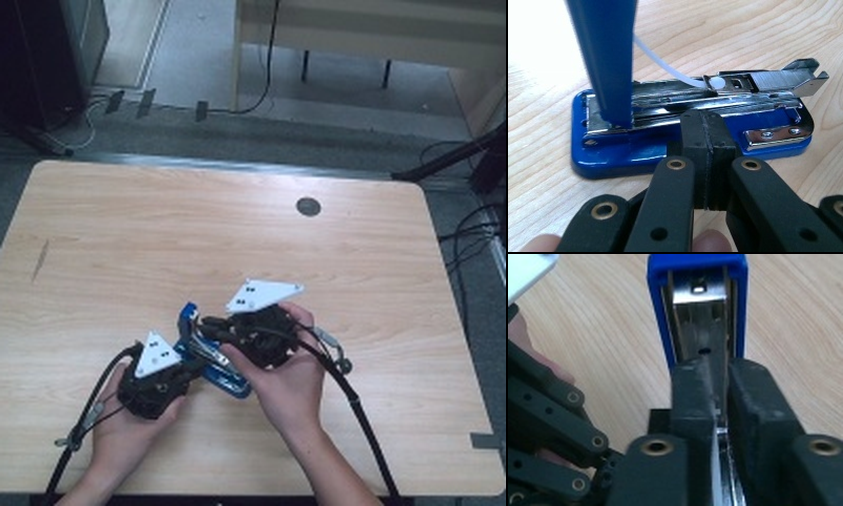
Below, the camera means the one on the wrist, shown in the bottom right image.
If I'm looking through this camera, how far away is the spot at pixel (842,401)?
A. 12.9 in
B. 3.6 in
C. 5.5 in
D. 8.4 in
D

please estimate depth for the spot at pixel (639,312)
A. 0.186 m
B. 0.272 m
B

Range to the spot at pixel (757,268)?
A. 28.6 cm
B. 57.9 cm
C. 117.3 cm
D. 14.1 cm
A

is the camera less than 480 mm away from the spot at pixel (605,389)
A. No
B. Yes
B

